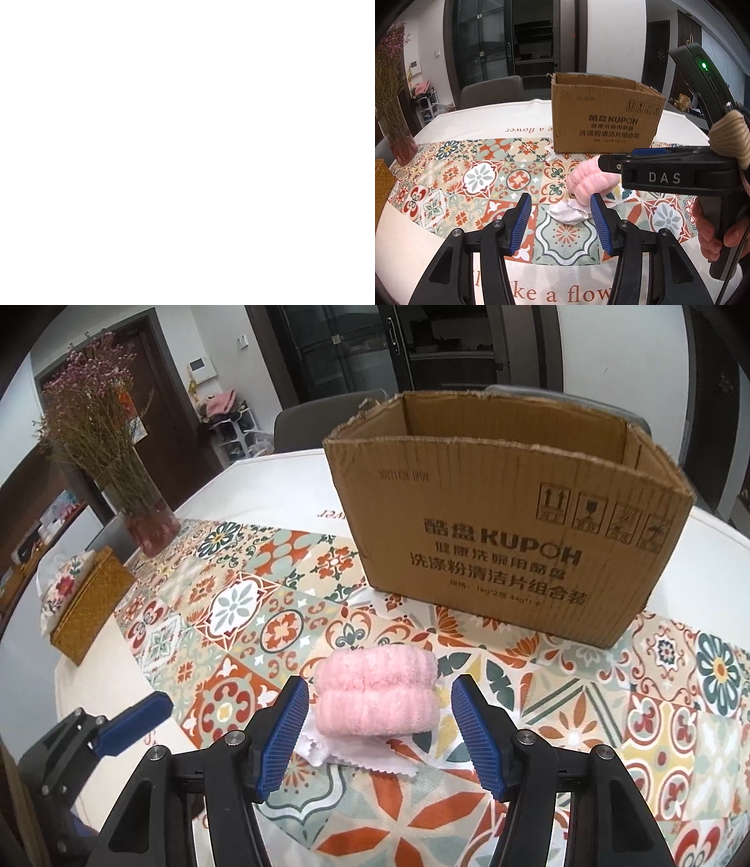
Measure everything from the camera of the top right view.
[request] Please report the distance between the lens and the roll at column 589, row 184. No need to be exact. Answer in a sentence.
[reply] The roll at column 589, row 184 sits 7 inches from the camera.
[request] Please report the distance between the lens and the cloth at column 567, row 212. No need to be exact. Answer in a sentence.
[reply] The cloth at column 567, row 212 sits 8 inches from the camera.
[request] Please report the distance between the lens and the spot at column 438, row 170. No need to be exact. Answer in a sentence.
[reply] The spot at column 438, row 170 sits 11 inches from the camera.
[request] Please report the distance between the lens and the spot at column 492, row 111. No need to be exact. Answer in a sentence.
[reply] The spot at column 492, row 111 sits 21 inches from the camera.
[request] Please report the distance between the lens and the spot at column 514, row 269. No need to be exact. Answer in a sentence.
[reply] The spot at column 514, row 269 sits 6 inches from the camera.
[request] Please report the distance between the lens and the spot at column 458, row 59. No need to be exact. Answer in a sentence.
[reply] The spot at column 458, row 59 sits 41 inches from the camera.
